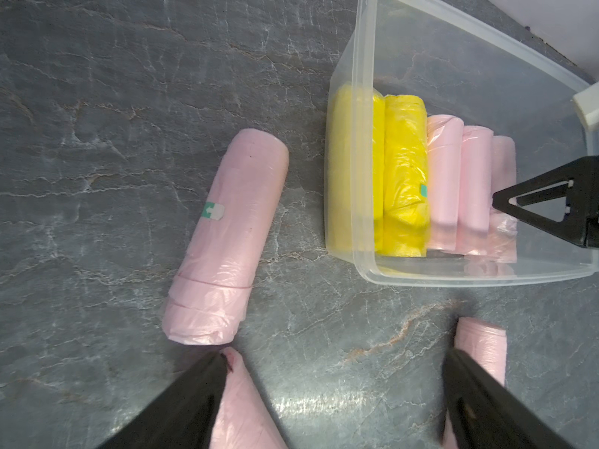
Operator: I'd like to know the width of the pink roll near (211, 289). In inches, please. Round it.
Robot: approximately 2 inches
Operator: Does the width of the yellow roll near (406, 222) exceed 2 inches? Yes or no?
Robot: no
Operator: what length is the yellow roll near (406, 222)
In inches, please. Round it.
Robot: approximately 5 inches
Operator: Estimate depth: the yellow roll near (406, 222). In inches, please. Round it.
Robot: approximately 9 inches
